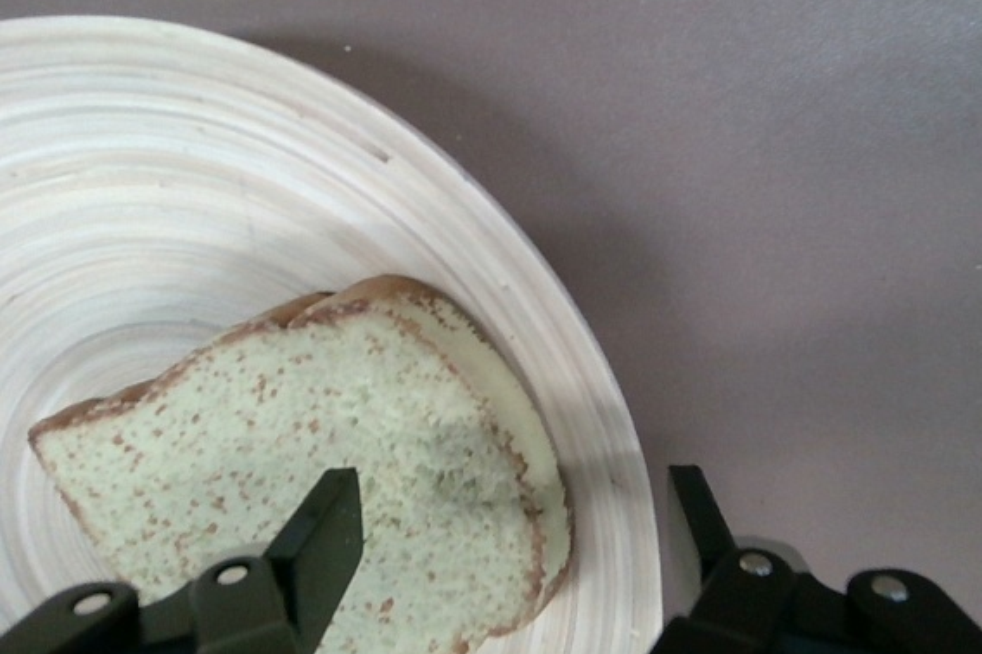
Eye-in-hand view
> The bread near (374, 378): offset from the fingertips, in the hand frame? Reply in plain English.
Expressed in the hand's own frame, the displacement to the bread near (374, 378) is 1.4 inches left, 1.0 inches up and 0.3 inches forward.
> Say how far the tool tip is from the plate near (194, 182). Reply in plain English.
The straight-line distance between the gripper tips and the plate is 4.7 inches.
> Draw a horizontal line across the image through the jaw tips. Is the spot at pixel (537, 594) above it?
No.
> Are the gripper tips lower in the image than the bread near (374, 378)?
Yes.
